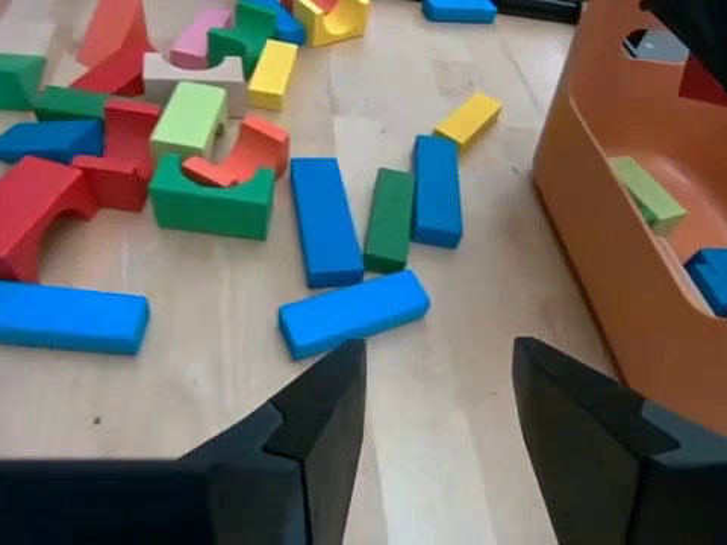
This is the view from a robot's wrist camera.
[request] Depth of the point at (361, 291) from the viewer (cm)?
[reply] The depth is 24.9 cm.
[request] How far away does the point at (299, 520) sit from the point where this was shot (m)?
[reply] The point at (299, 520) sits about 0.061 m away.
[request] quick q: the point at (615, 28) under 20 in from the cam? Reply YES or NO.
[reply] YES.
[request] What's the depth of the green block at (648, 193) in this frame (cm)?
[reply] The green block at (648, 193) sits about 31.2 cm away.
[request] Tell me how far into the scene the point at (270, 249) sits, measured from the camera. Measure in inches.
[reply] About 10.7 in from the camera.
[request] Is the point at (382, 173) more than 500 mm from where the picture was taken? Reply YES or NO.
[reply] NO.
